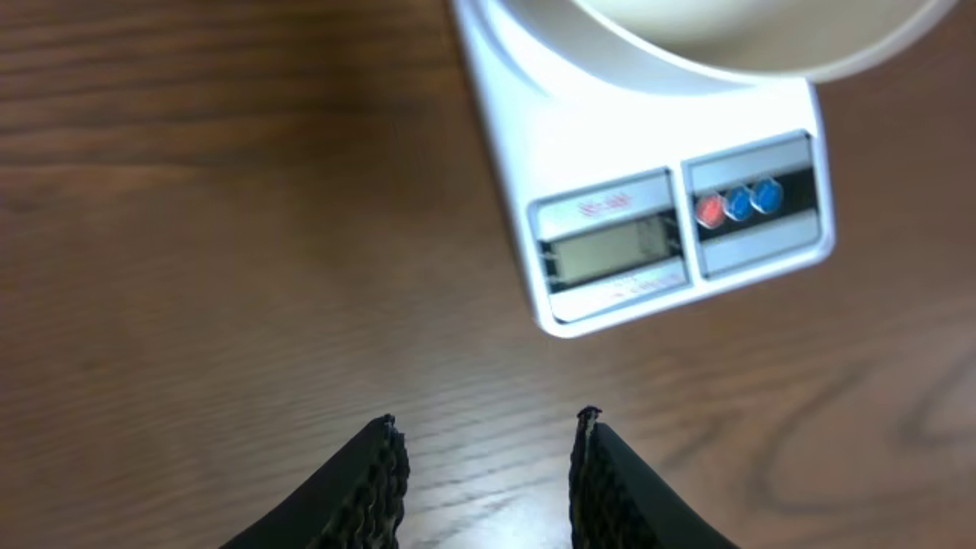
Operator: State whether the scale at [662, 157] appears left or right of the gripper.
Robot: right
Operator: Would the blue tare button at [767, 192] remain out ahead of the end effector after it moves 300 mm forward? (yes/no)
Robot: No.
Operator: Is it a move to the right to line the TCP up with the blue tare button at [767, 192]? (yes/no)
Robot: Yes.
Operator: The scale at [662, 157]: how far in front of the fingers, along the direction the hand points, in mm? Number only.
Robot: 147
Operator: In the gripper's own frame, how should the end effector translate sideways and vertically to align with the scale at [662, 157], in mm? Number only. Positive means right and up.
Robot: (75, 23)
